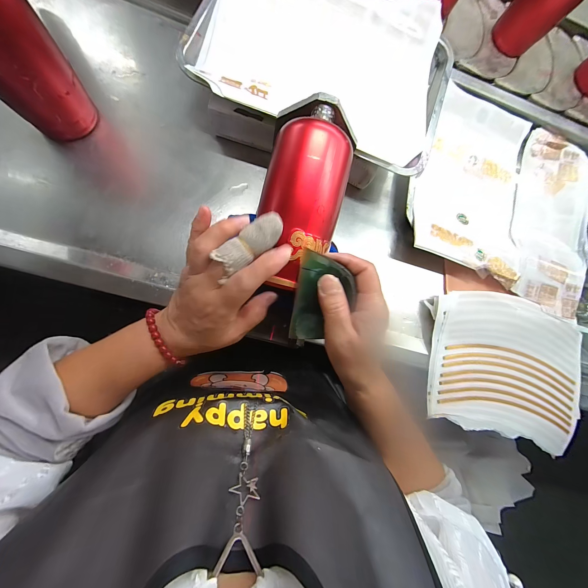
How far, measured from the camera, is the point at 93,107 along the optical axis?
0.33 m

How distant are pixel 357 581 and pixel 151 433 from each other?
0.560 feet

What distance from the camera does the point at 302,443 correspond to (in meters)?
0.20

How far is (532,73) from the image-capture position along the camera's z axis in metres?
0.47

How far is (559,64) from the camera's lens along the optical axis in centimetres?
49.0

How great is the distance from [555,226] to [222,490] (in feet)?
2.11

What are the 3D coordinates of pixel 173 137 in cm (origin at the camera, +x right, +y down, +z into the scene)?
(-17.5, -22.6, 36.1)

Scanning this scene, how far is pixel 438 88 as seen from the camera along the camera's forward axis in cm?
37.1

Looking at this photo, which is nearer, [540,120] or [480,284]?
[480,284]

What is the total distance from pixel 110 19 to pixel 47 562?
612 millimetres

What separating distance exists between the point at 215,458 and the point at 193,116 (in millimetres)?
432

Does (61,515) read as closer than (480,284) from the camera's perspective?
Yes

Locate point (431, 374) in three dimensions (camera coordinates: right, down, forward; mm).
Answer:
(201, 118, 365)

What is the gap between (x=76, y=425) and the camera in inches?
8.54

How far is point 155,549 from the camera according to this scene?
0.13 meters

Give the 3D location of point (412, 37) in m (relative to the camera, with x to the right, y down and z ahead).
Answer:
(0.181, -0.392, 0.381)

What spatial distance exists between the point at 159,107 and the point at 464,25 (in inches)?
21.74

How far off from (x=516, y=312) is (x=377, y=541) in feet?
1.30

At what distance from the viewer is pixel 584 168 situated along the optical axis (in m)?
0.46

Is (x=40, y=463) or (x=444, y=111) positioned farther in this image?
(x=444, y=111)

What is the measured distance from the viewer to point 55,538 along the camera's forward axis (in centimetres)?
14.1

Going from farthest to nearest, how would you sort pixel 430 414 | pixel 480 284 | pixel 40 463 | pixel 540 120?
pixel 540 120 > pixel 480 284 > pixel 430 414 > pixel 40 463

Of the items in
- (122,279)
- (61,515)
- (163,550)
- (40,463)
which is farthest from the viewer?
(122,279)
